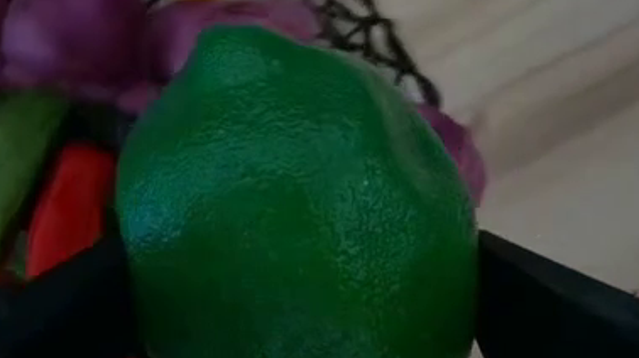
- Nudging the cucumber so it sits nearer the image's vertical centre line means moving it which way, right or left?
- Right.
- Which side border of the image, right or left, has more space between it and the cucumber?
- Right.
